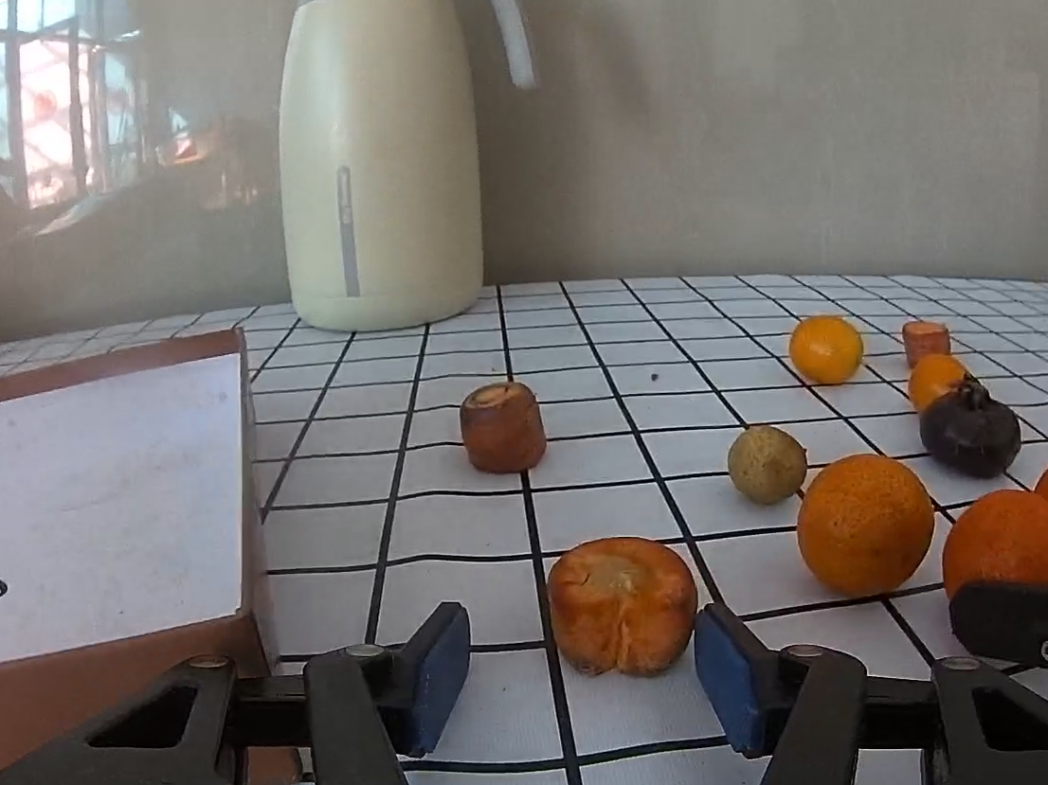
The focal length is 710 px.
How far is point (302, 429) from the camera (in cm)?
29.6
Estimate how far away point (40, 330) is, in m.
0.509
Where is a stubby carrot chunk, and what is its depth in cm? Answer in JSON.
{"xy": [623, 605], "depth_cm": 15.7}
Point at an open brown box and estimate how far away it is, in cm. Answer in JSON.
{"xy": [36, 496], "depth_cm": 22.9}
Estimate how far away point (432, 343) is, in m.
0.400
